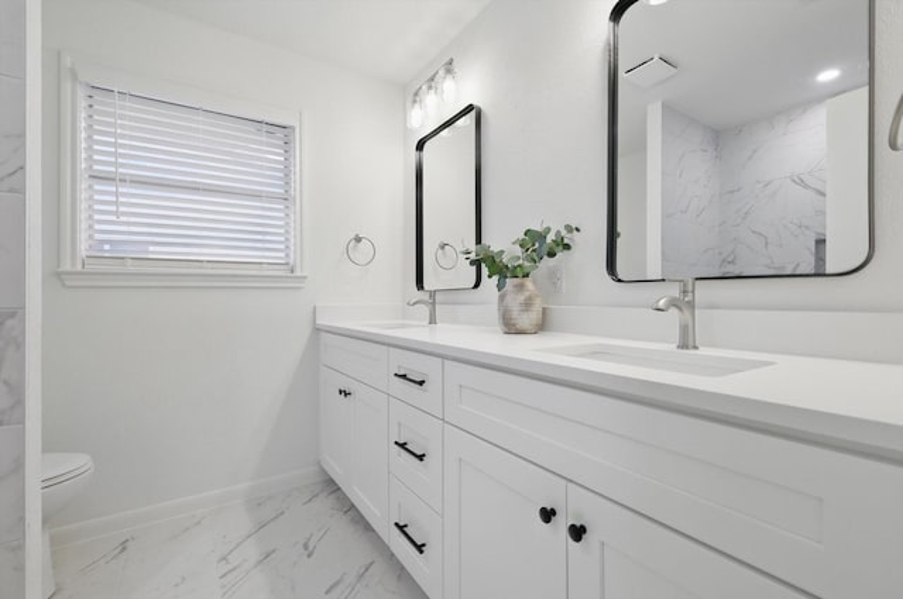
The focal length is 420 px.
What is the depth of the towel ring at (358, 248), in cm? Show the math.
Endpoints: (360, 234), (360, 267)
True size ≈ 19.5 cm
Apparent size = 267 − 234 = 33 px
Distance from the camera = focal length × true size ÷ apparent size = 420 × 19.5 ÷ 33 = 248.2 cm
